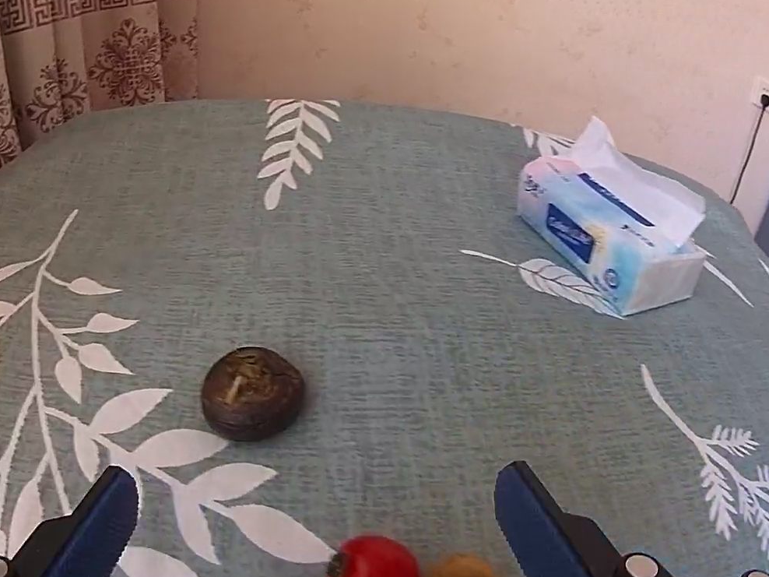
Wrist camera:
real distance the red fruit at <374, 571> to the dark brown round fruit at <253, 388> = 8 cm
the dark brown round fruit at <253, 388> physical width = 4 cm
measured depth of the dark brown round fruit at <253, 388> = 18 cm
the red fruit at <374, 571> or the tissue box at <569, 206> in front = the red fruit
